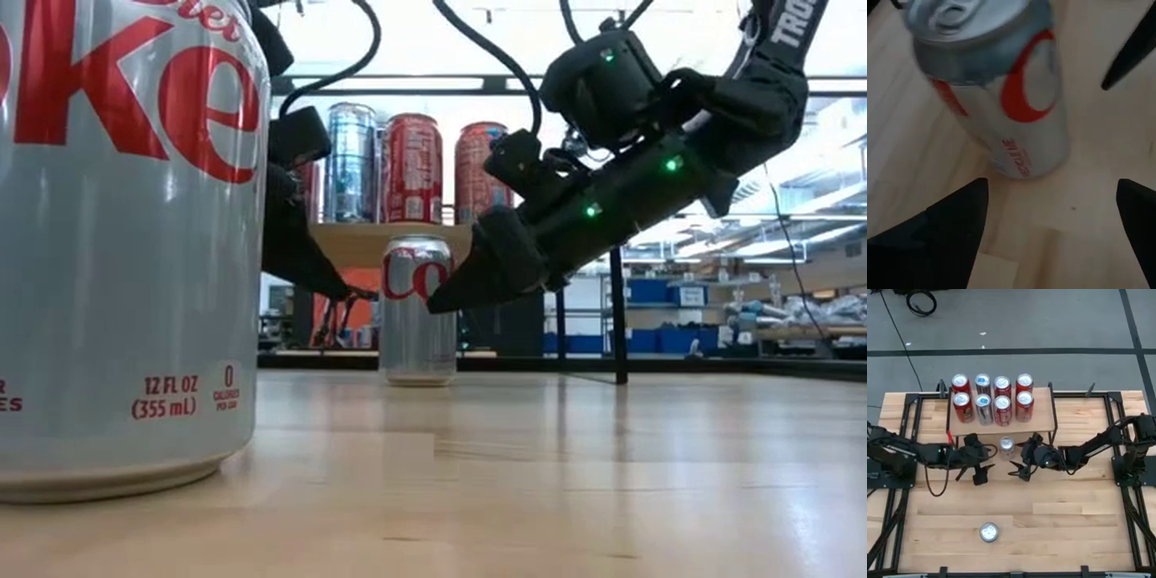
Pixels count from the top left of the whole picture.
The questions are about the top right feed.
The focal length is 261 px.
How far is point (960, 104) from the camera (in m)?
0.118
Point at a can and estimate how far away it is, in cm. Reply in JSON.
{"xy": [993, 88], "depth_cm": 10.7}
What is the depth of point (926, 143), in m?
0.228
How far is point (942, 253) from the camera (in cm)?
6.4
